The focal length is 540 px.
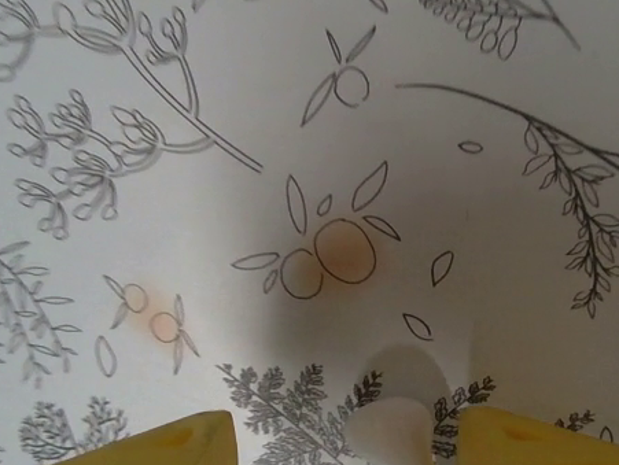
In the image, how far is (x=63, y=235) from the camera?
4.71 inches

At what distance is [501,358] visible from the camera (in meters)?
0.096

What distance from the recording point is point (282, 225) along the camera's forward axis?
4.11 inches

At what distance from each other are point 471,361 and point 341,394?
0.027 metres

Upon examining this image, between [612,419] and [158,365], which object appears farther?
[158,365]

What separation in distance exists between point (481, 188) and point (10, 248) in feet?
0.340

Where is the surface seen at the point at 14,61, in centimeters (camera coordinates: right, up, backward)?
(-6.2, 3.6, -11.6)

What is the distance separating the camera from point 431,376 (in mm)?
101

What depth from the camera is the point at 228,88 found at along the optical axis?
0.103 meters

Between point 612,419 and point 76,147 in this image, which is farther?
point 76,147

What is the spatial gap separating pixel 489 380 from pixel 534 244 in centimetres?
2.7

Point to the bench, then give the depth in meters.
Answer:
[584, 314], 0.091 meters

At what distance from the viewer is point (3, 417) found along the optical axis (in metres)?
0.134

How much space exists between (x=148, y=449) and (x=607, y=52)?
0.305 feet

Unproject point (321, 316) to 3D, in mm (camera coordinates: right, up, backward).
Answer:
(3, -16, -105)

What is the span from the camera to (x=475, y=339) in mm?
97

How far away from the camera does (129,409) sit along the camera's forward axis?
0.123 m
